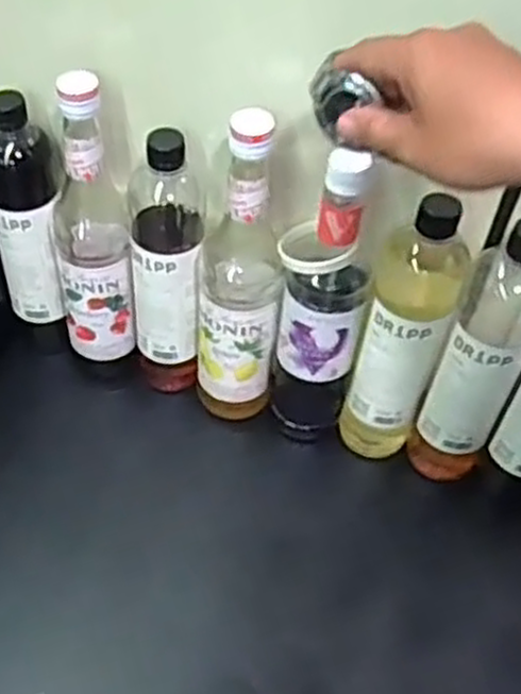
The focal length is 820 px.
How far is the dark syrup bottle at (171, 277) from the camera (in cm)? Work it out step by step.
Edge pixels: (161, 127), (176, 393)
Physical size ~ 24.2 cm
Apparent size = sqrt((176 - 161)**2 + (393 - 127)**2) = 266 px
Depth = focal length * physical size / apparent size = 820 * 24.2 / 266 = 74.6 cm
